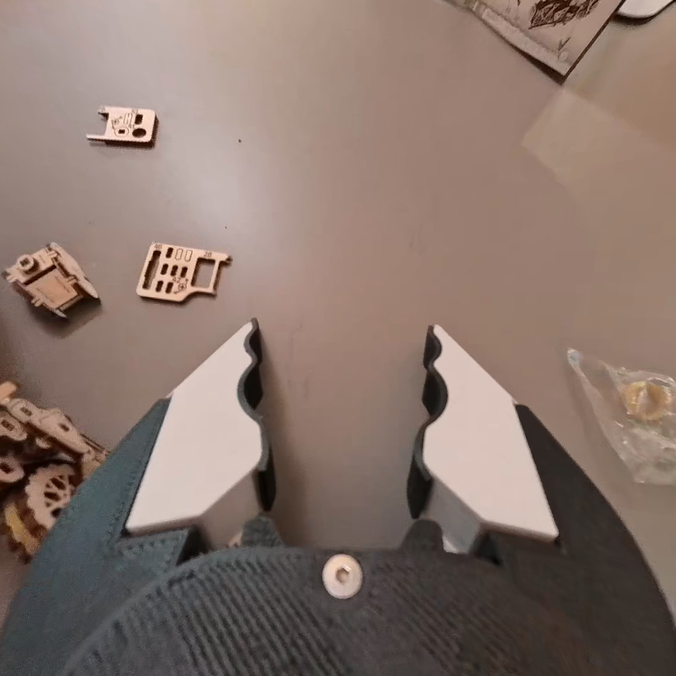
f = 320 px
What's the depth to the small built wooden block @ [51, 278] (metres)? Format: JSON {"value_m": 0.143}
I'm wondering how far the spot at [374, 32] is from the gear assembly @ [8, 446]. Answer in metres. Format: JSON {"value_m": 0.295}
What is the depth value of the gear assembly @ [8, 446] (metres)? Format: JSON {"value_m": 0.091}
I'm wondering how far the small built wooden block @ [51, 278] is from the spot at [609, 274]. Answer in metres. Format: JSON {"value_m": 0.277}
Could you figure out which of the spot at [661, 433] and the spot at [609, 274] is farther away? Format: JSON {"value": "spot at [609, 274]"}
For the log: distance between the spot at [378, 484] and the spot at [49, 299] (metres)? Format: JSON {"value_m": 0.162}
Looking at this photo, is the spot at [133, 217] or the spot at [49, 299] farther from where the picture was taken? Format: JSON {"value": "spot at [133, 217]"}
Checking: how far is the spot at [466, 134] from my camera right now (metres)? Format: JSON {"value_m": 0.205}
